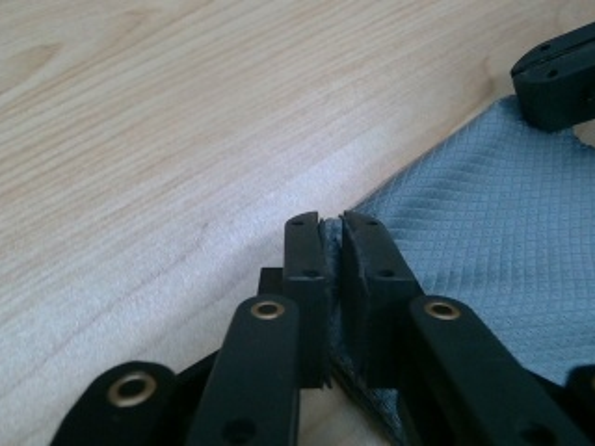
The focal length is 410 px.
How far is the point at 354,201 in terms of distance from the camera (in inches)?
4.85

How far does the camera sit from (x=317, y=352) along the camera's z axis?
0.244 ft

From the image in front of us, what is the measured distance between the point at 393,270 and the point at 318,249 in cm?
1.6

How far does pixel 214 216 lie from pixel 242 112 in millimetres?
41

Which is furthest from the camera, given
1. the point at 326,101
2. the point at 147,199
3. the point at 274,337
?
the point at 326,101

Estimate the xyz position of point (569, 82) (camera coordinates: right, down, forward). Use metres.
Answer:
(0.084, -0.043, 0.125)

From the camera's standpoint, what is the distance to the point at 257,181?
0.126m

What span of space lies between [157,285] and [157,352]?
18 mm

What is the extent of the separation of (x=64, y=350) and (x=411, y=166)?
10.9 cm

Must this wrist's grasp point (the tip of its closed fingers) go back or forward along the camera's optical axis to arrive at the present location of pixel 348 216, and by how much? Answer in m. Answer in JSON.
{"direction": "back", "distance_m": 0.017}

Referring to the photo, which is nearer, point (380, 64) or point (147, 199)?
point (147, 199)

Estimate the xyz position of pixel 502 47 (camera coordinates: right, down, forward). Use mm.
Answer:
(86, -73, 169)

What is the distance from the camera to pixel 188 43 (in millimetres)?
150

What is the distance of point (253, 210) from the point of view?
0.121m

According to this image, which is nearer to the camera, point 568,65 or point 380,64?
point 568,65

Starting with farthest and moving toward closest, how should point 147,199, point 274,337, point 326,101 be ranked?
point 326,101 → point 147,199 → point 274,337

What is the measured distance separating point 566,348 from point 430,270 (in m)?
0.035

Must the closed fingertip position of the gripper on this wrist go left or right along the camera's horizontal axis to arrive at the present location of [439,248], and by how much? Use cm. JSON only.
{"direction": "right", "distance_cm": 2.8}

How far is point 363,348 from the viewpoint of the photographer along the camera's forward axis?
0.076 meters

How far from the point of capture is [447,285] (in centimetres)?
9.7

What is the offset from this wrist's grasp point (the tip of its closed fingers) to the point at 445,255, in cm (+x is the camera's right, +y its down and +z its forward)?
(2.9, 0.1, -1.2)

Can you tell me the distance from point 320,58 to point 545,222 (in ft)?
0.315

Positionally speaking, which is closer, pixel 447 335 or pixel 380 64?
pixel 447 335

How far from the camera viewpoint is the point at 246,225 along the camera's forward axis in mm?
119

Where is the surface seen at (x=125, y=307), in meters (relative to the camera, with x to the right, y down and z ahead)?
(-0.045, 0.022, 0.104)

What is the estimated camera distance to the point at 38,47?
0.141 metres

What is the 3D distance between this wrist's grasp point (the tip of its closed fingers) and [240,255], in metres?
0.024
